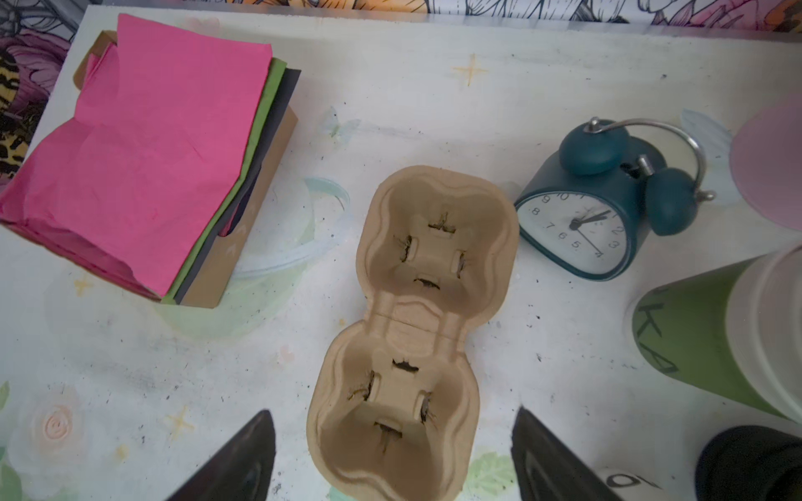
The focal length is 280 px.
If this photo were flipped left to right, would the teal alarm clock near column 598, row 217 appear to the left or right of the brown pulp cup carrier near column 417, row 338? left
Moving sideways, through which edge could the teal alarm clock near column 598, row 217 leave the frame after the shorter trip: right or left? right
